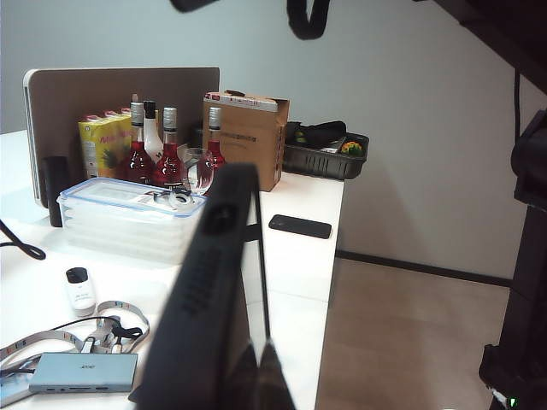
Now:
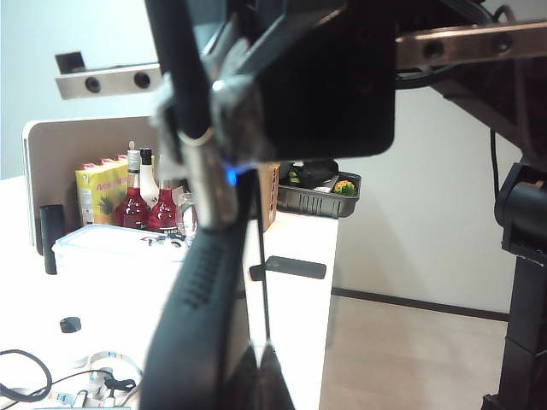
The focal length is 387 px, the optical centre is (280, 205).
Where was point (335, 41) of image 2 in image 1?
out of view
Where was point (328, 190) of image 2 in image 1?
[335, 150]
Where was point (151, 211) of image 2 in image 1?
[156, 166]
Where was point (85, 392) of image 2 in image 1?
[92, 339]
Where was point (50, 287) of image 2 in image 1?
[56, 239]
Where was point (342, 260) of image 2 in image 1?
[344, 222]
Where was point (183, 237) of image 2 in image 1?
[188, 193]
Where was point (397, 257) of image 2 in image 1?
[401, 221]
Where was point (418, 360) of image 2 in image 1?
[417, 321]
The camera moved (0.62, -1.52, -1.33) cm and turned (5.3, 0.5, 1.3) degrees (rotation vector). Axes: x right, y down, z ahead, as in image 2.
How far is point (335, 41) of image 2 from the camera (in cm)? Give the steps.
Same point in image 1: out of view, so can't triangulate
Depth: about 11.3 cm
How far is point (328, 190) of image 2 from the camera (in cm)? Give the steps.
Same point in image 1: (335, 150)
Lens distortion: small
Corrected for the turn = (335, 150) rotated by (-5.3, -0.5, -1.3) degrees = (330, 185)
Parallax in y = 185 - 190 = -5 px, too small to triangulate
Depth: about 159.3 cm
